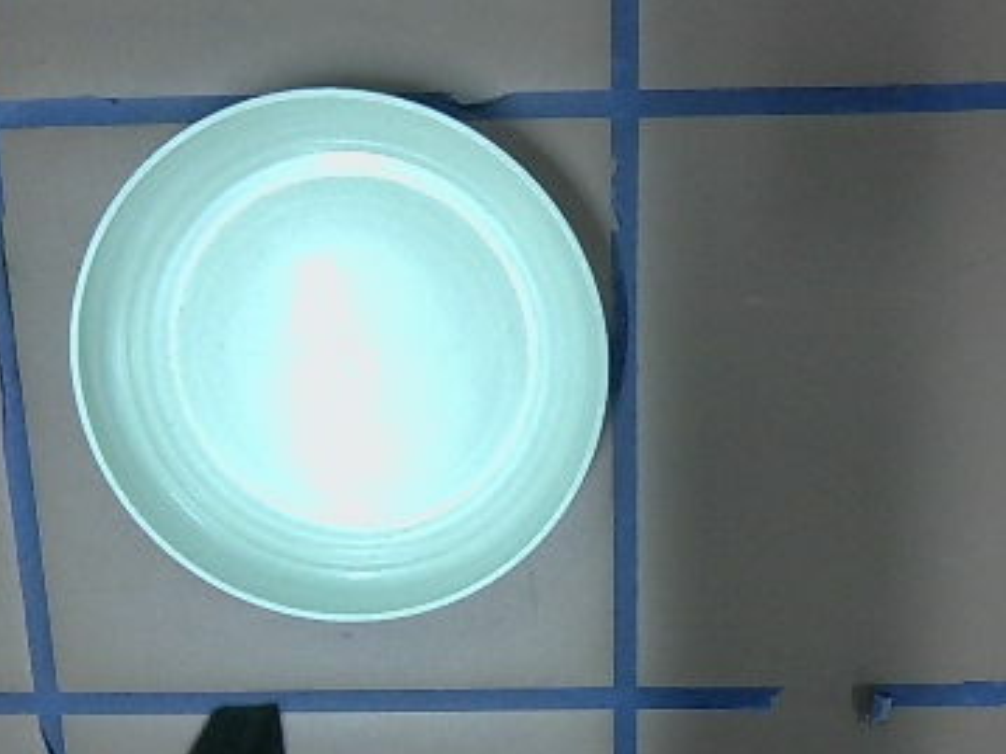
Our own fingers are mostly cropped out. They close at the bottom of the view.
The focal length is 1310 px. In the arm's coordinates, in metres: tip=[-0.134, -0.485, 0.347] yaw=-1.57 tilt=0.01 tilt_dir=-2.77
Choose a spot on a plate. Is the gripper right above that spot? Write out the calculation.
Plate: at (340, 354)
Where the gripper would land: (631, 327)
Offset right in the image ≈ -0.110 m
Offset up in the image ≈ -0.009 m
Image right, in the arm's axes = (cos(yaw), sin(yaw)) = (cos(-1.57), sin(-1.57)) = (0.001, -1.000)
Image up, in the arm's axes = (-sin(yaw), cos(yaw)) = (1.000, 0.001)
Move = offset right × image right + offset up × image up = -0.110 × (0.001, -1.000) + (-0.009) × (1.000, 0.001) = (-0.009, 0.110) m
Target = tip + move = (-0.134, -0.485) + (-0.009, 0.110) = (-0.143, -0.375) m
Distance to move = √((-0.009)² + 0.110²) = 0.110 m
Lined up (within 0.02 m)? 0.110 ≥ 0.02, so no
